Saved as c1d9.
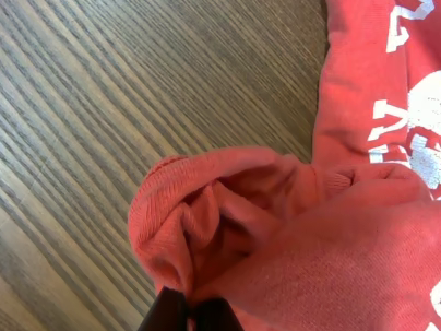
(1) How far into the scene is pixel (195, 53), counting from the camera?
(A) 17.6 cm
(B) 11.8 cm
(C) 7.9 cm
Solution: A
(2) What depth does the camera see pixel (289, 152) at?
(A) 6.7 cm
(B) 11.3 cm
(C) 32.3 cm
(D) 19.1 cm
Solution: D
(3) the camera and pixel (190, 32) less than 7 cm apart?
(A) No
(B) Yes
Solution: A
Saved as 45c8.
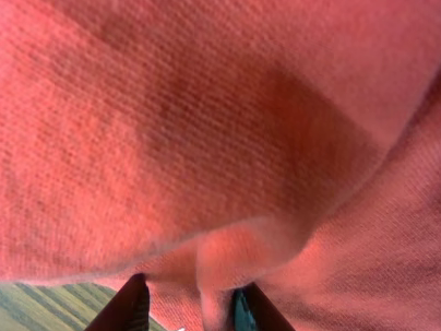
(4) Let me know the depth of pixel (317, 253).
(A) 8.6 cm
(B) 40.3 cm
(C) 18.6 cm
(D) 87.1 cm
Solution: A
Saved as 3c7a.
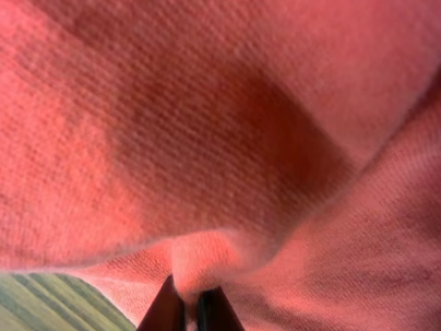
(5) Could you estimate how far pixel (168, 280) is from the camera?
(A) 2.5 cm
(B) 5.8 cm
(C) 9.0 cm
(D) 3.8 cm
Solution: C
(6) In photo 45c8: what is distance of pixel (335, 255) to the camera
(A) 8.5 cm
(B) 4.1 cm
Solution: A
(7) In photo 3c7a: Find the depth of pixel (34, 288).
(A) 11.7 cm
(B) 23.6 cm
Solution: A
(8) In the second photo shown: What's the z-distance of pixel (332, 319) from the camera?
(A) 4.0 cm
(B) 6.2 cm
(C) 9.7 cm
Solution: C
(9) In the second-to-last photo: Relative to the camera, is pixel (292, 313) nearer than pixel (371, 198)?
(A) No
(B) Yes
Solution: A
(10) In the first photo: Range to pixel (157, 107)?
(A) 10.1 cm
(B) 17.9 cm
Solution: B
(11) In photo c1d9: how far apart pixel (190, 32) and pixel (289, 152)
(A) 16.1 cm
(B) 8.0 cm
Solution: B
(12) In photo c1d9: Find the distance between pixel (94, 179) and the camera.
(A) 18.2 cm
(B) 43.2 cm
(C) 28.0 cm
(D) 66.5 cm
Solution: A
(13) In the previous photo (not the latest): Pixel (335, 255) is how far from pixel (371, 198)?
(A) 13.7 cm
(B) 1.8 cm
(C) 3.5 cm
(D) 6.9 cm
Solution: B
